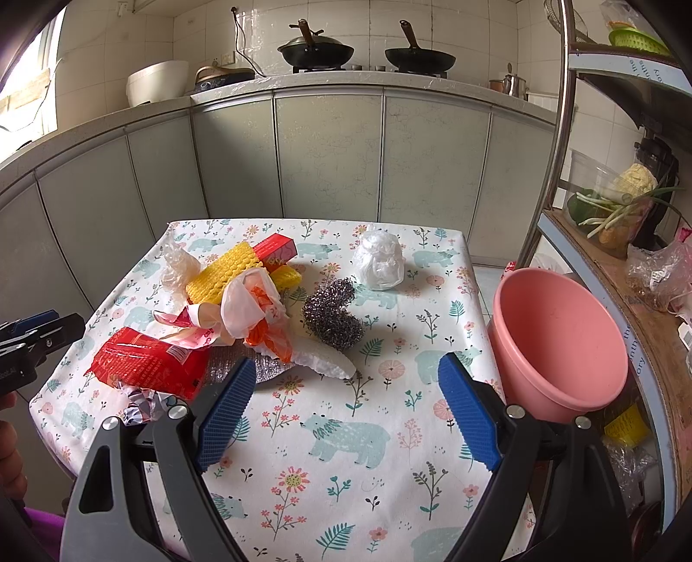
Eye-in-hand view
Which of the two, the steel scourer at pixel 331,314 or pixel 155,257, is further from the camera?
Pixel 155,257.
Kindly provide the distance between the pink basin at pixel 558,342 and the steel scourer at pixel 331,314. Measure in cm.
38.0 cm.
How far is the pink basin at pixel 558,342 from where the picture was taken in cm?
32.8 cm.
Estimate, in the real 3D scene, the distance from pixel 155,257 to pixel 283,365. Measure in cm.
32.2 cm.
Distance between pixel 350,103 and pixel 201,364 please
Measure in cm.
89.9 cm.
